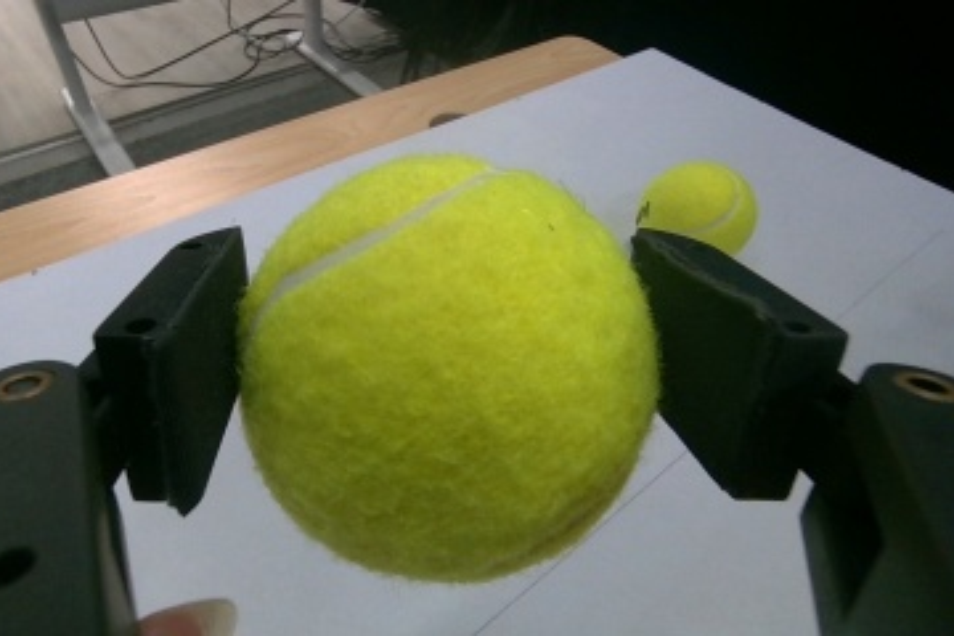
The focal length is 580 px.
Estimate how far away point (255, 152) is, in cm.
47.5
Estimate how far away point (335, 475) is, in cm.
8.1
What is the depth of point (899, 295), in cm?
36.9
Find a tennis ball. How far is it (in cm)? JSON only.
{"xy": [449, 345], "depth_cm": 7.5}
